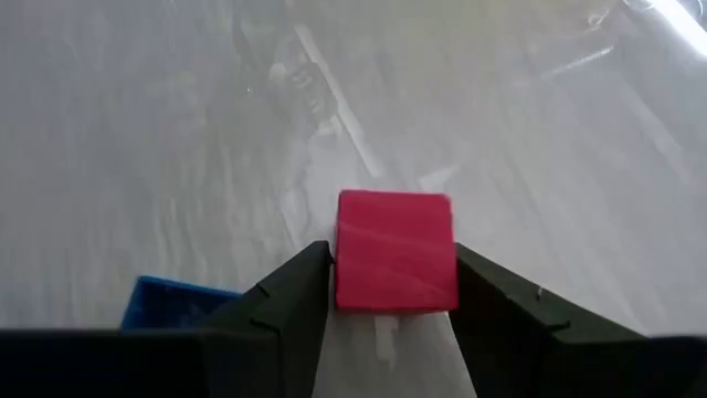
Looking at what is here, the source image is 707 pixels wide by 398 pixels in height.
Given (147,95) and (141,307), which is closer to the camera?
(141,307)

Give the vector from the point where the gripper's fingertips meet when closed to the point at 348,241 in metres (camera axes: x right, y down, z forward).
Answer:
(-0.011, -0.008, -0.020)

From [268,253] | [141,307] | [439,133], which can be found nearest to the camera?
[141,307]

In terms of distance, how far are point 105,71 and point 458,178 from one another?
0.494ft

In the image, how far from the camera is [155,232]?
0.410ft

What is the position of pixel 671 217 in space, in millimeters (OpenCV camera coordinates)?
(124, 7, 139)

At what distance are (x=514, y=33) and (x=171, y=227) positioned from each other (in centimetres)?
17.0

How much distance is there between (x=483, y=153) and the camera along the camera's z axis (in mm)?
144

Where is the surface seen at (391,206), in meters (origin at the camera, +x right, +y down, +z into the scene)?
(0.010, 0.002, 0.093)

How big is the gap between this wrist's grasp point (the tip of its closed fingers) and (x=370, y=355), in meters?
0.032

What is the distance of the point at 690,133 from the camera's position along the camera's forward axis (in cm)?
15.3

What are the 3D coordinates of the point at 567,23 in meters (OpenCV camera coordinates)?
(0.104, -0.085, 0.172)

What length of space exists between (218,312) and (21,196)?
11.4 cm

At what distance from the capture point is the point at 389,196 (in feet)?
0.301

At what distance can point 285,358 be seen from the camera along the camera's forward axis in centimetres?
6.3

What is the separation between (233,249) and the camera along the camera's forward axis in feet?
0.408

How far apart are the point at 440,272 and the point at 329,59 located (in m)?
0.109

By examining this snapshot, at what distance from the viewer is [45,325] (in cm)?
11.1

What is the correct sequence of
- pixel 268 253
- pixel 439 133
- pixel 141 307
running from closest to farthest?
pixel 141 307
pixel 268 253
pixel 439 133

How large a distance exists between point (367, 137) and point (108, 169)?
0.321ft

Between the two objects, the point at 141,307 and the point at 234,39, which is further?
the point at 234,39

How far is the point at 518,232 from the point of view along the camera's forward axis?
133 millimetres

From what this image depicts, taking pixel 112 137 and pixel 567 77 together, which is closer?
pixel 112 137

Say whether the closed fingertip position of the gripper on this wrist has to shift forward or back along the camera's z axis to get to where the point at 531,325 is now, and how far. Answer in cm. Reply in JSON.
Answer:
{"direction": "back", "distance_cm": 4.4}

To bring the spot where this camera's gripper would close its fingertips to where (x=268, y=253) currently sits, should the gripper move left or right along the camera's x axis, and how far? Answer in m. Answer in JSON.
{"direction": "left", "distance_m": 0.039}

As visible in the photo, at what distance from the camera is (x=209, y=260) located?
12.3 centimetres

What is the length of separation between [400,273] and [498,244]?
0.197 ft
